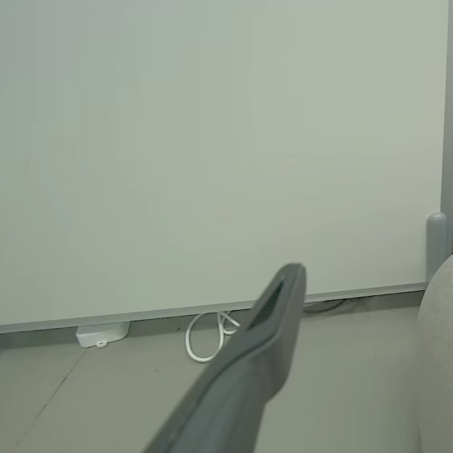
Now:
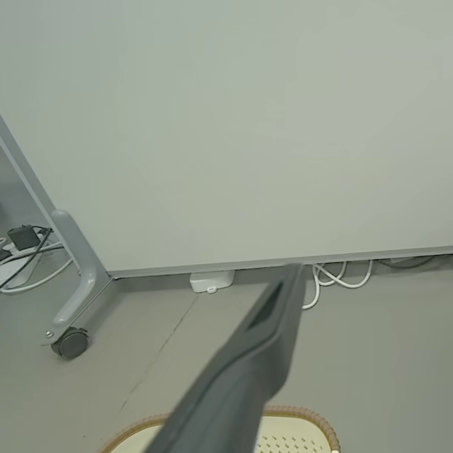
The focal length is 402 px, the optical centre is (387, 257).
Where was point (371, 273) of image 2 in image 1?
hidden
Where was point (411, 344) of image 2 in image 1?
[318, 394]
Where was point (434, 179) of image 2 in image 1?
[338, 225]
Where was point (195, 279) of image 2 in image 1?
[82, 333]
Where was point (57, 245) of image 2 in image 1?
out of view
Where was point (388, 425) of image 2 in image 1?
out of view
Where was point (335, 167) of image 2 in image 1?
[235, 213]
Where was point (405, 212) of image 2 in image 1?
[311, 257]
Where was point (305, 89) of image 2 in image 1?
[199, 135]
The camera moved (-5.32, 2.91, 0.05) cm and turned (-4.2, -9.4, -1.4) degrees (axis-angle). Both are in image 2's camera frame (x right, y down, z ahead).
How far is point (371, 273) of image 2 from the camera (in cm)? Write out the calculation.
Same point in image 1: hidden, so can't triangulate
Depth ≈ 92.2 cm
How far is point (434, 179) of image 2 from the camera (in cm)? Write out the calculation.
Same point in image 1: (338, 225)
Lens distortion: small
Without the rotation = (338, 225) rotated by (4.2, 9.4, 1.4) degrees = (405, 195)
Parallax in x = 405 − 434 = -29 px
Pixels from centre = 405 − 387 = 18 px
Depth = (focal length × move right − pixels from centre × move ahead) ÷ parallax = (402 × (-5.32) − 18 × 0.05) ÷ (-29) = (-2138.64 − 0.9) ÷ (-29) = -2139.54 ÷ (-29) = 73.8 cm
